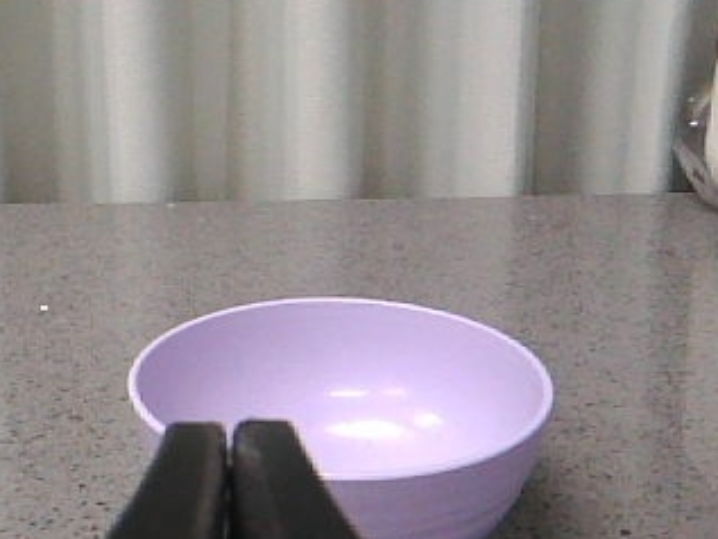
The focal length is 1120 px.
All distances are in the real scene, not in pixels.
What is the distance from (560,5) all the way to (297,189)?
223 millimetres

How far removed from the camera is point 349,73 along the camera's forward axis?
77.0 centimetres

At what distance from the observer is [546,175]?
2.736 feet

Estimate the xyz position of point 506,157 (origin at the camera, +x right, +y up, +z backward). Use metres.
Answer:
(0.101, 0.078, -0.795)

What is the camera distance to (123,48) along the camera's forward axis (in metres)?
0.743

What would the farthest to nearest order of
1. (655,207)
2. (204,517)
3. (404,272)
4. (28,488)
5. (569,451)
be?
(655,207) > (404,272) > (569,451) > (28,488) > (204,517)

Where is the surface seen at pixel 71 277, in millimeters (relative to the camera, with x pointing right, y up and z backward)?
(-161, -5, -622)

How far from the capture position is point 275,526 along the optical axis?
0.309ft

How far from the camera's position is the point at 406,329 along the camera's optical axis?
0.419 metres

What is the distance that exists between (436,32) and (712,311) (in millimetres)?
300

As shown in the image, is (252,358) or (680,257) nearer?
(252,358)

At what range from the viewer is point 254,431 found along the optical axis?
0.115 metres

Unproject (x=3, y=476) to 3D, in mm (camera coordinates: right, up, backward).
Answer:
(-132, -78, -412)

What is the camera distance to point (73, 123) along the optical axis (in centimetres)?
78.2

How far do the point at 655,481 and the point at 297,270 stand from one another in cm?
26.6

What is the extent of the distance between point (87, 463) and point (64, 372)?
8.8 cm

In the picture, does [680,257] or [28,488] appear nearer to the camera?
[28,488]

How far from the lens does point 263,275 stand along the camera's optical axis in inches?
24.81

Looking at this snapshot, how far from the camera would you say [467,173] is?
806mm

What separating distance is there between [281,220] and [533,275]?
17.6 centimetres

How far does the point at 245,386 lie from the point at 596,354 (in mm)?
195

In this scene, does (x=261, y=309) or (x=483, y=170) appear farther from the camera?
(x=483, y=170)

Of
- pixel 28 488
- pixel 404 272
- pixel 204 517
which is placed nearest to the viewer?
pixel 204 517
